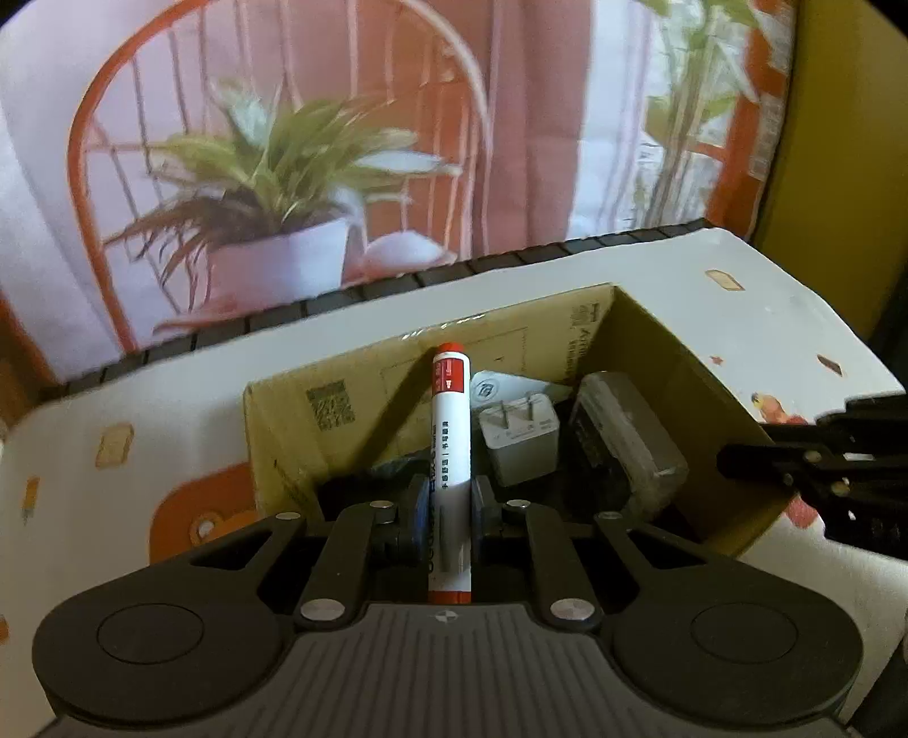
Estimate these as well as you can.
Question: Determine the physical width of the white charger.
Answer: About 3.6 cm

Question: From this vantage point, how far off is the white charger?
Answer: About 20.5 cm

Question: Estimate how far the white charger seen at (521, 429) lies from the cardboard box seen at (354, 411) in the physical scene.
Answer: About 8.2 cm

